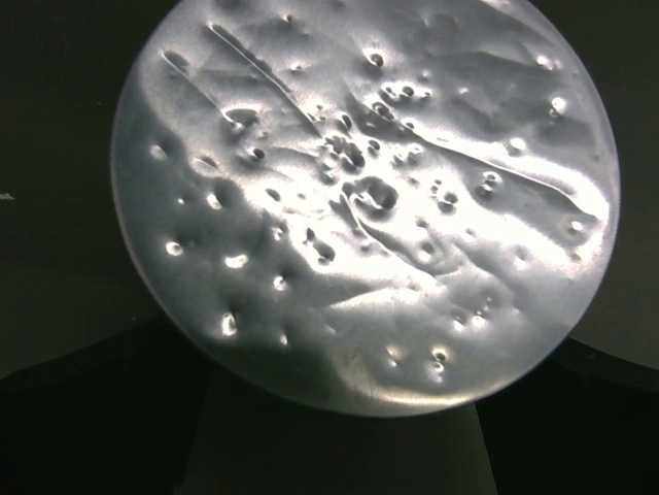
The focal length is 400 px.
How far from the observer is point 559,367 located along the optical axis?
8.0 centimetres

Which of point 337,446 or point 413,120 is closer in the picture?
point 413,120

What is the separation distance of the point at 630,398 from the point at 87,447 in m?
0.091

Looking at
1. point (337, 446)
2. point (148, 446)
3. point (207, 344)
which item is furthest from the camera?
point (337, 446)

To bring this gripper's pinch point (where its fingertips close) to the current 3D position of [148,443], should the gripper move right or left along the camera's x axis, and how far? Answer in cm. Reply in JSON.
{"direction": "left", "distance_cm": 4.5}

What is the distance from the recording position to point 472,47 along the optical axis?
0.063 m

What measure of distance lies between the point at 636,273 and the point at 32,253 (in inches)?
9.73

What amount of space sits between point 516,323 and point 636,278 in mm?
155

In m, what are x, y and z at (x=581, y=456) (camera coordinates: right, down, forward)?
(0.045, 0.038, 0.072)

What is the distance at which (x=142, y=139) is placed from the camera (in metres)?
0.061

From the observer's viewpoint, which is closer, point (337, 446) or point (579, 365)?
point (579, 365)

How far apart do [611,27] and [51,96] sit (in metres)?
0.267

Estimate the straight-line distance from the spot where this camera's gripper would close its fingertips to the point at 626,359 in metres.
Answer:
0.125

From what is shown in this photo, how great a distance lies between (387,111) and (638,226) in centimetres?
17.7

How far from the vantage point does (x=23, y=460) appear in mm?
61

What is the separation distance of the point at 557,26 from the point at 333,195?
208 mm

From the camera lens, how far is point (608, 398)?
0.065m

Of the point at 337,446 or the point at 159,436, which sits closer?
the point at 159,436

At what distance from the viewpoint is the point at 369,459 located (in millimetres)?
144

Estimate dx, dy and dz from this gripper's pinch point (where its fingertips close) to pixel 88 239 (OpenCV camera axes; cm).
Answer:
(-9.4, -2.2, 0.2)

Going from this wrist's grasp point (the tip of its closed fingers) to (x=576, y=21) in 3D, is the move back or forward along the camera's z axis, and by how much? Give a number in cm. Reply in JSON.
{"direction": "forward", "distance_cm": 5.4}

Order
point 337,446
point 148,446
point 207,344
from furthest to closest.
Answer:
point 337,446 > point 148,446 > point 207,344

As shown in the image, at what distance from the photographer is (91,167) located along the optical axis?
0.157 metres

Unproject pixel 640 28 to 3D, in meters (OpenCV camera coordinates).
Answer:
(0.160, -0.115, 0.208)

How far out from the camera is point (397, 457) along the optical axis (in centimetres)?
14.6

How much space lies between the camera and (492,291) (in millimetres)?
61

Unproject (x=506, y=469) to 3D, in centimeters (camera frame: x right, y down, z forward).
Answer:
(4.5, 5.9, 10.5)
